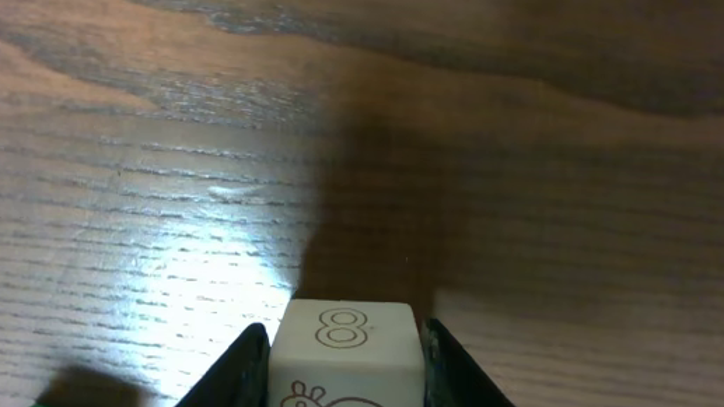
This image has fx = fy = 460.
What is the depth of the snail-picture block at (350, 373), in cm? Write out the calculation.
True size ≈ 2.8 cm
Opposite edges: (269, 373), (423, 373)
Apparent size = 423 - 269 = 154 px
Distance from the camera = focal length · true size / apparent size = 460 · 2.8 / 154 = 8.4 cm
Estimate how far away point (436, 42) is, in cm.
10.1
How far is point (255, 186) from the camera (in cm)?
10.9
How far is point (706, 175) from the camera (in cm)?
10.4
